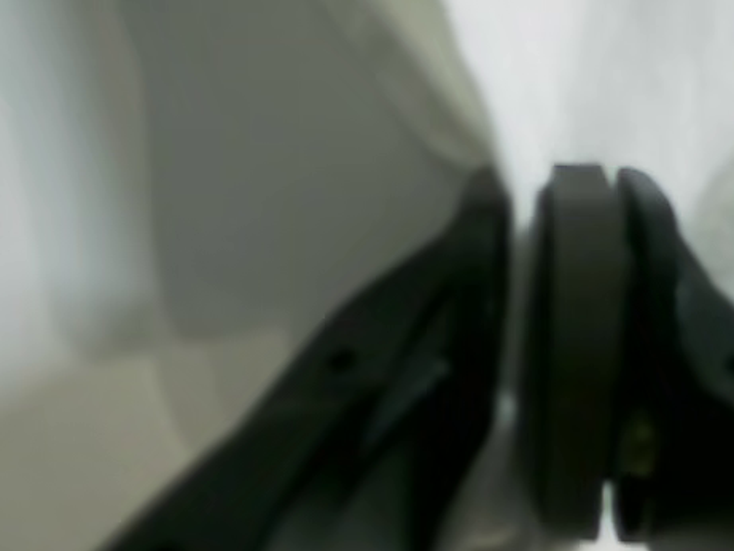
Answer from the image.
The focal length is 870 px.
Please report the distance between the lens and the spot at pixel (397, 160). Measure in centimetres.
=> approximately 12.9 centimetres
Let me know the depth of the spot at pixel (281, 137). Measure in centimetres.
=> approximately 13.3 centimetres
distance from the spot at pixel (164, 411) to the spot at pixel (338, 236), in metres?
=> approximately 0.035 metres
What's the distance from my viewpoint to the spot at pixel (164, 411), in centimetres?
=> approximately 13.2 centimetres
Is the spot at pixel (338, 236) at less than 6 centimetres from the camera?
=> no
